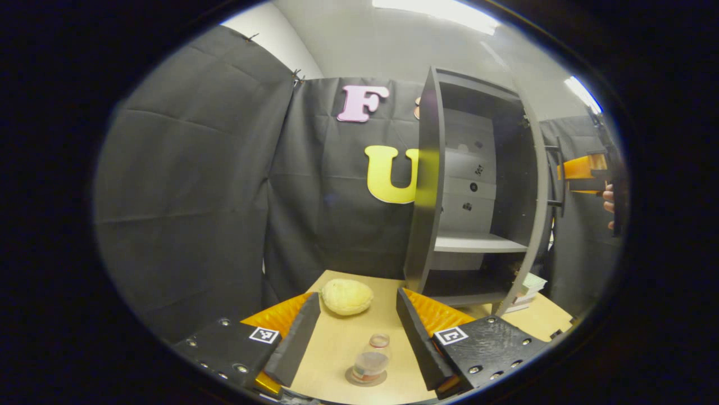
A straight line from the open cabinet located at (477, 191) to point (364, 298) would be 0.685 m long.
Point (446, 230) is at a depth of 0.687 m.
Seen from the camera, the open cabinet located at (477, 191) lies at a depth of 0.674 m.
